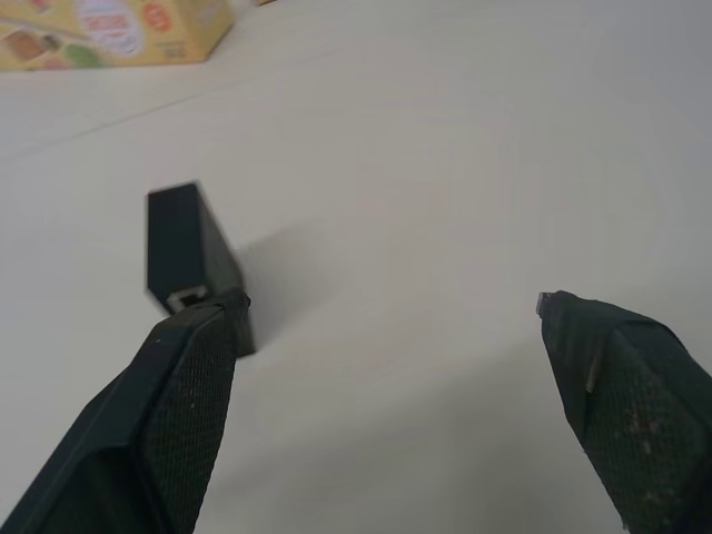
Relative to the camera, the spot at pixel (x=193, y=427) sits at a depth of 71 millimeters.
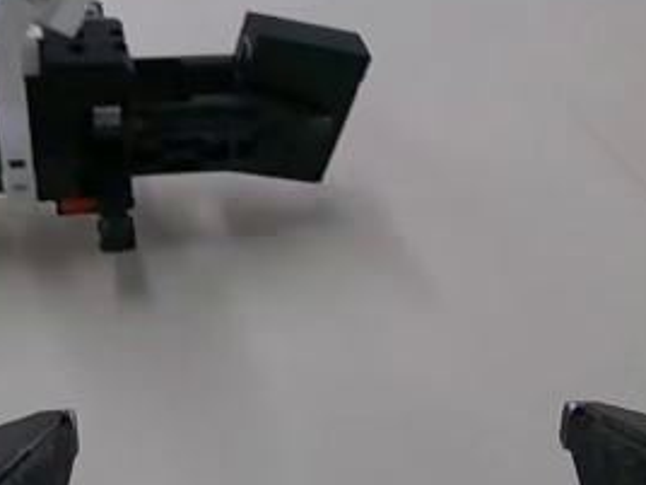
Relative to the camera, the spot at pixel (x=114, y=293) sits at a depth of 324 millimeters.
